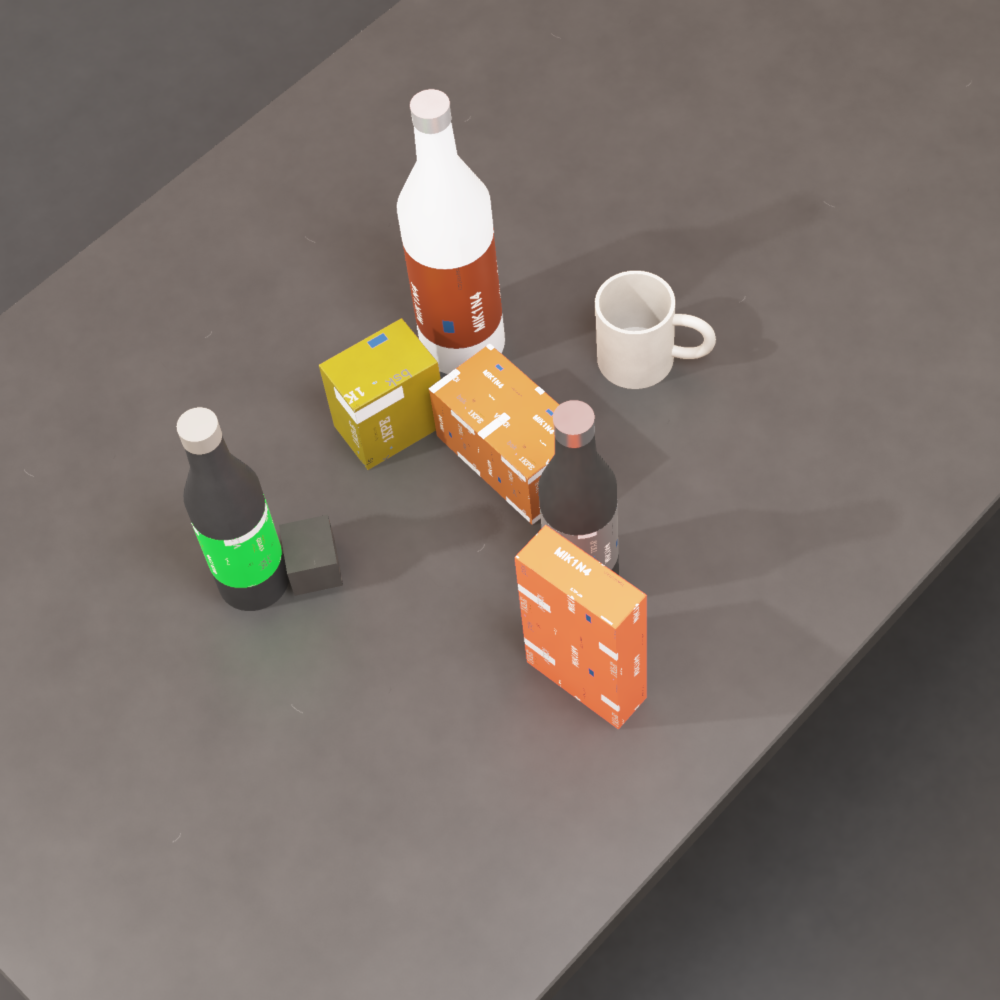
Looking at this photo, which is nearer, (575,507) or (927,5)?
(575,507)

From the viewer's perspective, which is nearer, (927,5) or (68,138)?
(927,5)

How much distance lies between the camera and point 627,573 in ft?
5.017

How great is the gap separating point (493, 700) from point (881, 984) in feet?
2.408

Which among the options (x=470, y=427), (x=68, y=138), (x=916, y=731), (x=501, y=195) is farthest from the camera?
(x=68, y=138)

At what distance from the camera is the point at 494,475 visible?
155.7cm

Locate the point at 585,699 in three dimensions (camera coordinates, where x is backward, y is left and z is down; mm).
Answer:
(-1459, -67, 157)

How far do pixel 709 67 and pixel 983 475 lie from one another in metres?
0.523

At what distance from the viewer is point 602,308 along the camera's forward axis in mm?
1605

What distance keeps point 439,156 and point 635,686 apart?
1.432 feet

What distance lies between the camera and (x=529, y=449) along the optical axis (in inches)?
59.55

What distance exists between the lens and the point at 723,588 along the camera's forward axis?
4.974 feet

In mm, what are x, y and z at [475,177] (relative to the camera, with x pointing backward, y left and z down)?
(-1492, 20, -259)

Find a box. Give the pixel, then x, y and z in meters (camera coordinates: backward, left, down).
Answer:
(583, 626), at (-1.352, -0.061, 0.092)

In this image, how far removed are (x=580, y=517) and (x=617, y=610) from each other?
104 millimetres

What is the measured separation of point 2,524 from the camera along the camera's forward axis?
1.595m

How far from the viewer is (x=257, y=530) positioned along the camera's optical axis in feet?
4.745

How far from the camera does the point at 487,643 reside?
1.504 metres
